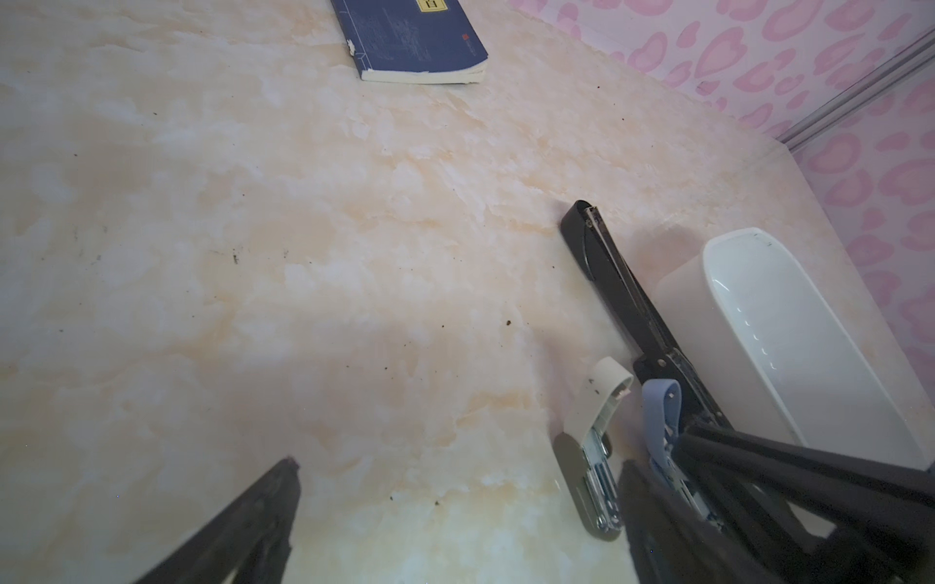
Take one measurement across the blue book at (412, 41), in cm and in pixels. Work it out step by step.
True size: about 13.0 cm
Edges: (347, 41), (480, 41)
Size in pixels = 480 - 347 = 133 px
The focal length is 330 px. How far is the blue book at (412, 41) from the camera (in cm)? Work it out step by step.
Distance = focal length * true size / size in pixels = 330 * 13.0 / 133 = 32.3 cm
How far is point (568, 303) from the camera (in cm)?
27.7
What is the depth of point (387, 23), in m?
0.313
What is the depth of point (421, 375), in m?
0.207
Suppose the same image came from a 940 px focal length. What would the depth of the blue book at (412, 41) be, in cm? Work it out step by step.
Distance = focal length * true size / size in pixels = 940 * 13.0 / 133 = 91.9 cm
